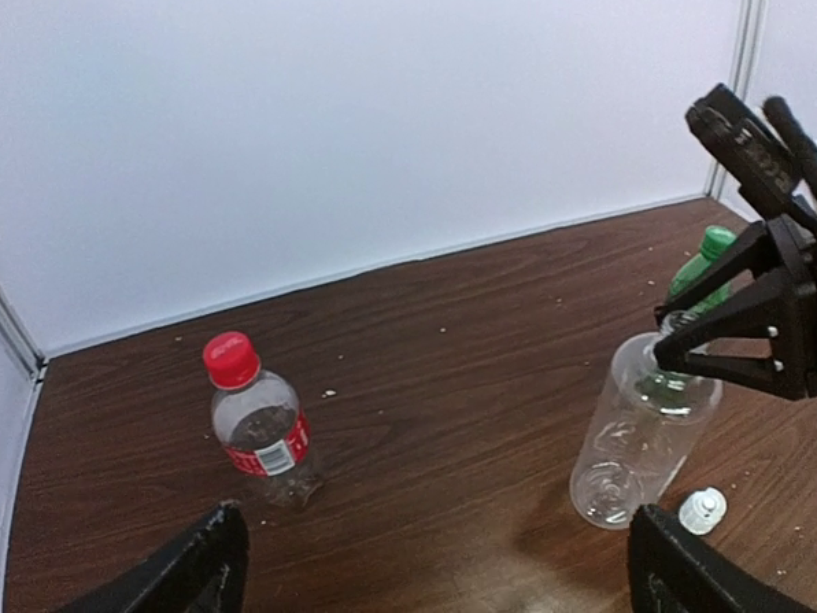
Held up as a printed transparency and seen from its reverse side, which side of the red-capped bottle at (261, 427) would the green bottle at (717, 236) be on, right or left?
Answer:
left
If this photo were flipped vertically, would the green bottle at (717, 236) appear on the right or left side of the gripper?
Answer:
right
If you average the pixel positions of the red-capped bottle at (261, 427) and the white cap at (705, 506), is the result to the left or right of the white cap at (705, 506)?
Answer:
left
Using top-left origin pixel coordinates, which of the green bottle at (717, 236) or the red-capped bottle at (261, 427) has the minimum vertical coordinate?
Answer:
the green bottle
Treating the picture as a map oriented with south at the top, which is further south: the green bottle at (717, 236) or the white cap at (705, 506)?
Answer:
the green bottle
If you flipped this picture across its vertical axis, on which side of the red cap at (230, 355) would the white cap at (705, 506) be: left or right?
Answer:
left
